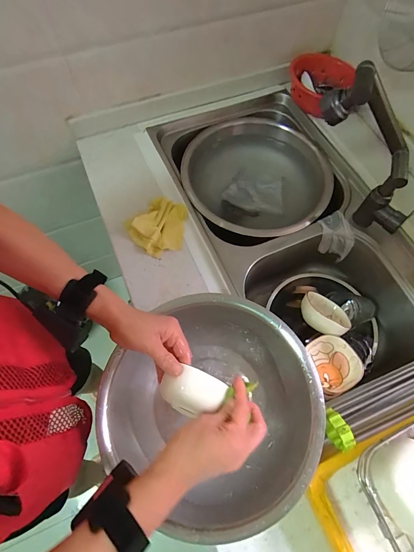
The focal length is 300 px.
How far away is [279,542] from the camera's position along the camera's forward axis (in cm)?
41.7

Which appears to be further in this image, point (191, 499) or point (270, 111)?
point (270, 111)

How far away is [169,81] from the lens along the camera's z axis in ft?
2.311

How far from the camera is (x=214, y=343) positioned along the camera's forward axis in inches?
20.12

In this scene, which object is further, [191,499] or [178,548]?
[178,548]

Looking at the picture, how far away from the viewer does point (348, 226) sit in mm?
644

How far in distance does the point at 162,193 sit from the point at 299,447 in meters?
0.525

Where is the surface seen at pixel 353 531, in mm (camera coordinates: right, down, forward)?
(199, 346, 409)

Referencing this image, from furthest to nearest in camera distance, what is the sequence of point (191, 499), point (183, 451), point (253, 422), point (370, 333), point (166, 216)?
point (370, 333) > point (166, 216) > point (191, 499) > point (253, 422) > point (183, 451)

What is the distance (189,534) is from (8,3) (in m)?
0.834

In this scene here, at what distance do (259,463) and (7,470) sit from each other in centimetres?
31.3

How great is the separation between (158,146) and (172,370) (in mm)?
550

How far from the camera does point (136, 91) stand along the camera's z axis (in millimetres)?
677

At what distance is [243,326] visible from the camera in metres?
0.493

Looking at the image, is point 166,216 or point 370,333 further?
point 370,333

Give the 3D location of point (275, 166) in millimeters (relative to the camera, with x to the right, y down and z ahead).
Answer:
(176, -279, 773)

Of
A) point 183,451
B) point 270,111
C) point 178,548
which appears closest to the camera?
point 183,451

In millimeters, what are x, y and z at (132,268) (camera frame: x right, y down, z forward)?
(-141, -15, 575)

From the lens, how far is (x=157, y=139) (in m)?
0.718

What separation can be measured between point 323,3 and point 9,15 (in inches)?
26.82

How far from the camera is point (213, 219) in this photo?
642 mm

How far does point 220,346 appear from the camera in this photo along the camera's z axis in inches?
20.08

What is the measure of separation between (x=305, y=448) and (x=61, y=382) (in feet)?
1.119
